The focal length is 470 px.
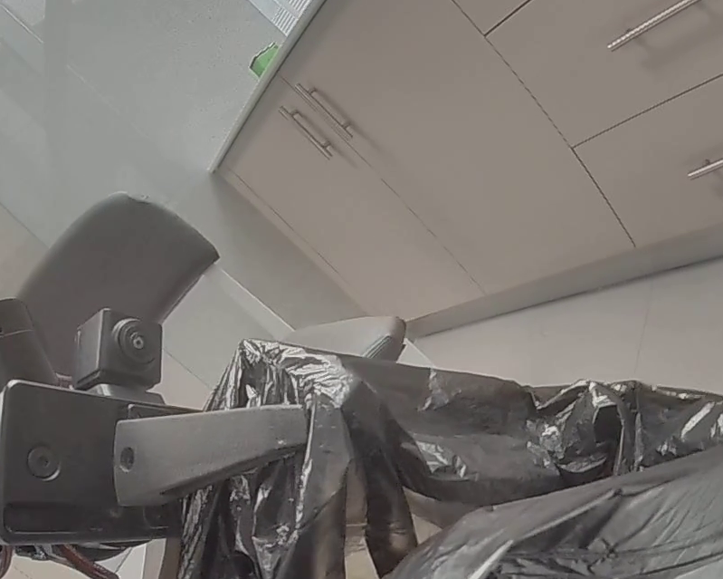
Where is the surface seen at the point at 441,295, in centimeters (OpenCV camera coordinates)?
(20.2, 1.4, 117.4)

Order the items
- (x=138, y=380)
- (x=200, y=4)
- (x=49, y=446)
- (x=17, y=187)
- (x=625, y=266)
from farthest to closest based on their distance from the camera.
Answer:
1. (x=200, y=4)
2. (x=17, y=187)
3. (x=625, y=266)
4. (x=138, y=380)
5. (x=49, y=446)

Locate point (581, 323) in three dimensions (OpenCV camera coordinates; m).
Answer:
(0.462, 0.062, 0.926)

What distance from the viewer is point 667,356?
2.262ft

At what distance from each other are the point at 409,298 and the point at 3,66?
4.304 feet

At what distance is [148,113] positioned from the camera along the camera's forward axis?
1180mm

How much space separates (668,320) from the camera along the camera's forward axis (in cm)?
74.4

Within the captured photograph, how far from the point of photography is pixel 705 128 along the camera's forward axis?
573 mm

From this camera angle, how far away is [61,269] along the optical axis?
62.1 centimetres

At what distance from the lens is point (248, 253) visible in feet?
4.08

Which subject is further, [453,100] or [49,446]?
[453,100]

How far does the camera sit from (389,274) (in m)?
1.22

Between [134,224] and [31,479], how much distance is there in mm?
623

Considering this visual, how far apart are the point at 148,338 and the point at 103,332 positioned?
2.0 cm

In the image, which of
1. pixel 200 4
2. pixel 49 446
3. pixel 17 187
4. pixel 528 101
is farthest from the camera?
pixel 200 4

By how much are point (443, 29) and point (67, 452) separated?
760mm

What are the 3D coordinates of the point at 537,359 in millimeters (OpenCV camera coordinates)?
(374, 141, 947)

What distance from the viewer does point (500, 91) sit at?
0.72 metres

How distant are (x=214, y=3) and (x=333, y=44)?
2.758 feet

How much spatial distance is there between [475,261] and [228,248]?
636mm

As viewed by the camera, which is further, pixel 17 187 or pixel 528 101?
pixel 17 187

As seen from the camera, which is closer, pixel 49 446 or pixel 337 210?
pixel 49 446

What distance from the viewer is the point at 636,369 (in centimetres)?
72.2
